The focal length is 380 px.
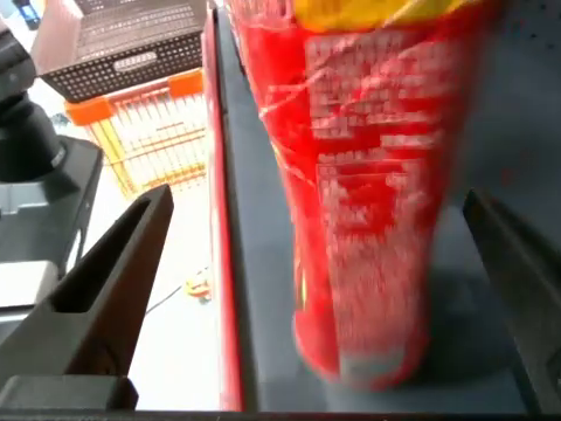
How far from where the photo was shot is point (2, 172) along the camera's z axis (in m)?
0.420

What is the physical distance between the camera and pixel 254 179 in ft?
0.937

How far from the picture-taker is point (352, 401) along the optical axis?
0.179 m

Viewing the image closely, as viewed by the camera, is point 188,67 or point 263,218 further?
point 188,67

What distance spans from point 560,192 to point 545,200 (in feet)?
0.050

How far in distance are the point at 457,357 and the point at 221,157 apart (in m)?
0.215

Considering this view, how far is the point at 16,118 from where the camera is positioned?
0.406 meters

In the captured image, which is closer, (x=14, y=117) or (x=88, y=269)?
(x=88, y=269)

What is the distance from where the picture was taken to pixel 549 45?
1.053ft

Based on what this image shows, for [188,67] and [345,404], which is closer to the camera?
[345,404]

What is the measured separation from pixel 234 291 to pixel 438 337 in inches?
4.51

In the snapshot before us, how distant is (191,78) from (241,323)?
61.4 centimetres

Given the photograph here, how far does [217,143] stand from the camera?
12.58 inches

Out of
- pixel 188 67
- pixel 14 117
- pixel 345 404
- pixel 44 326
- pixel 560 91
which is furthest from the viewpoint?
pixel 188 67

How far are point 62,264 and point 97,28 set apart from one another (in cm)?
83.2

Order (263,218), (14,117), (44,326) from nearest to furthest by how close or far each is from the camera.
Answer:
(44,326) → (263,218) → (14,117)

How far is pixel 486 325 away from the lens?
19.6 cm

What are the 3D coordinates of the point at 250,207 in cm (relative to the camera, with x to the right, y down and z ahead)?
(-2.1, -0.2, 26.7)

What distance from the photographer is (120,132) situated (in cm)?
77.3

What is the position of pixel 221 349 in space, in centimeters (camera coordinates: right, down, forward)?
(-3.1, 7.3, 20.1)

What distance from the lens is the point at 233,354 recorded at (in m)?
0.198

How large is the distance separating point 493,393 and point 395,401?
4.6 centimetres

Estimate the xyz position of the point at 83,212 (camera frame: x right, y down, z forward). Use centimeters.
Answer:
(-21.7, 0.2, 42.7)
